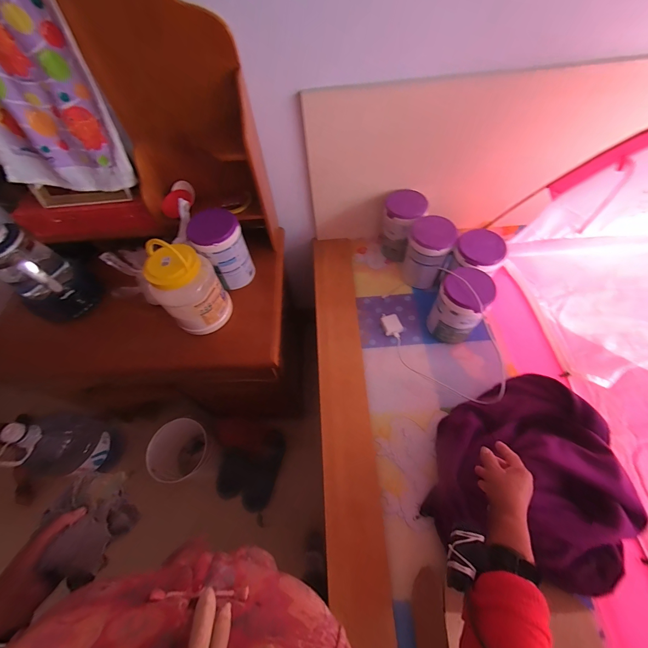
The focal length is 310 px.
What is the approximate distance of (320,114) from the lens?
852 mm

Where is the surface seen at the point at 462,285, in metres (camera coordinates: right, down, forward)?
(0.337, -0.094, 0.740)

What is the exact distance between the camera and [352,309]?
98.4 cm

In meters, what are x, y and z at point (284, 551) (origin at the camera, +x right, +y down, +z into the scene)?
(-0.154, 0.883, 1.183)

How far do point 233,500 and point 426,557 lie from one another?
922 millimetres

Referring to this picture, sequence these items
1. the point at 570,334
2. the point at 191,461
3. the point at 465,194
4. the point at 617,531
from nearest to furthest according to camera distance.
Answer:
the point at 617,531 → the point at 570,334 → the point at 465,194 → the point at 191,461

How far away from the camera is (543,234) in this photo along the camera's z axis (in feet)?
2.957

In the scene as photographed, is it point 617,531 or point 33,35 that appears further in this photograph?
point 33,35

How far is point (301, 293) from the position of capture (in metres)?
1.315

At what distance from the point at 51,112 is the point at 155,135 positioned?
215mm

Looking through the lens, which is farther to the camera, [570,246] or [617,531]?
[570,246]

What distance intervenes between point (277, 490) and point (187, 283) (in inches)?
39.37

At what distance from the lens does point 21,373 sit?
1153mm

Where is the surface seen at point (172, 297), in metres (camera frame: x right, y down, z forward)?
(-0.360, -0.063, 0.725)

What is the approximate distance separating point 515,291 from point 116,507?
3.254 feet

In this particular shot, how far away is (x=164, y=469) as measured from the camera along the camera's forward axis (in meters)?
1.269

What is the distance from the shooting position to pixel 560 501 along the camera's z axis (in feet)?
1.744

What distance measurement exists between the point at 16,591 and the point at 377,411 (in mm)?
682

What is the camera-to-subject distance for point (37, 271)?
75.6cm

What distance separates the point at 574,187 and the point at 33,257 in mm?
1355

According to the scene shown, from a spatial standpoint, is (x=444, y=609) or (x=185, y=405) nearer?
(x=444, y=609)

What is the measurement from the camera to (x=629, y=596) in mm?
547

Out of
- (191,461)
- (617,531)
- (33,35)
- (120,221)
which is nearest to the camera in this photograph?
(617,531)
